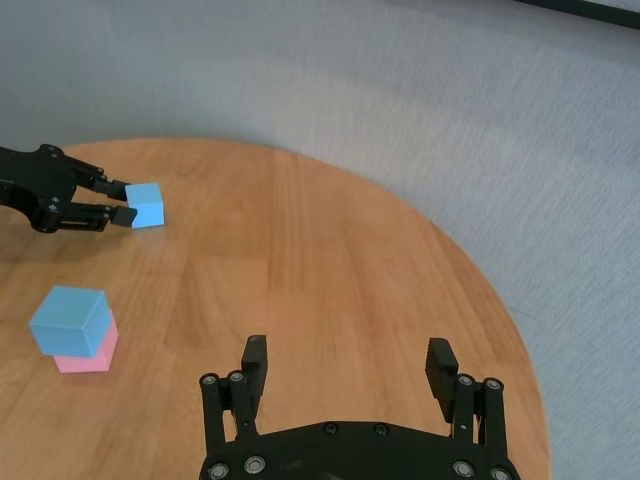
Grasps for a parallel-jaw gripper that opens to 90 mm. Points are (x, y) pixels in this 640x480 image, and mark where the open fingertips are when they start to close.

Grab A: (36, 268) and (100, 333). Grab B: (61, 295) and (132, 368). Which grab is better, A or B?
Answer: B

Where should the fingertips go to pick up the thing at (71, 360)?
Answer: [[19, 334], [136, 346]]

